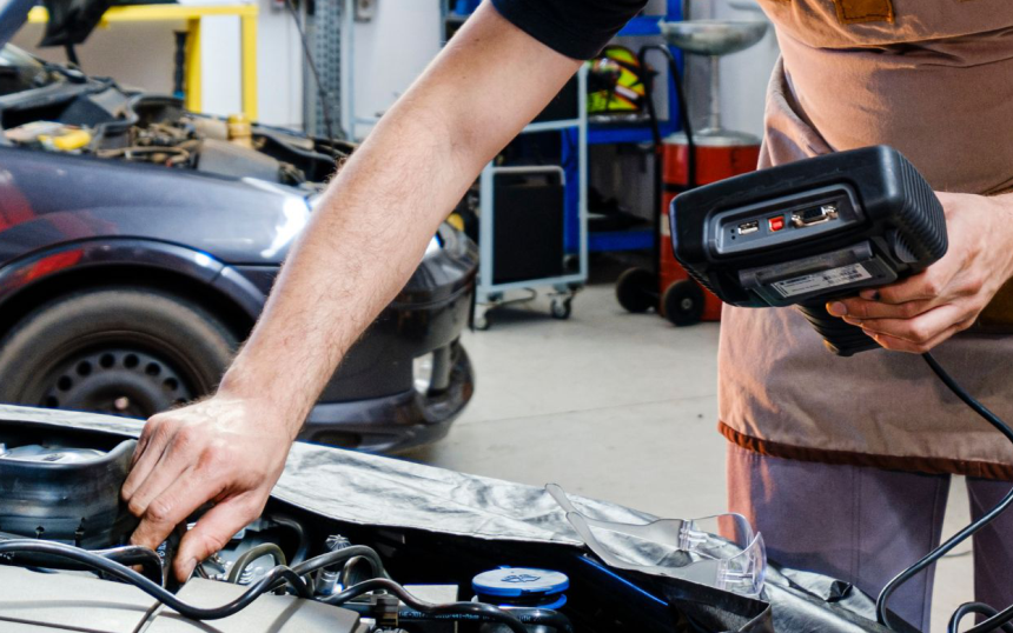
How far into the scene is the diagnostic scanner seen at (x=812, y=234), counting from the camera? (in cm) 140.9 centimetres
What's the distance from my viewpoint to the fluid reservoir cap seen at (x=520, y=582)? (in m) 1.471 metres
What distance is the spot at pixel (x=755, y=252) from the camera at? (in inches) 56.5 inches
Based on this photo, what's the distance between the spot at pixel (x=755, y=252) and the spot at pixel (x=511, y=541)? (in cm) 34.0 centimetres
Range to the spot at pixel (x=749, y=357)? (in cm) 184.1 centimetres
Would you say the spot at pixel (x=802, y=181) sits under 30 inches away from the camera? no
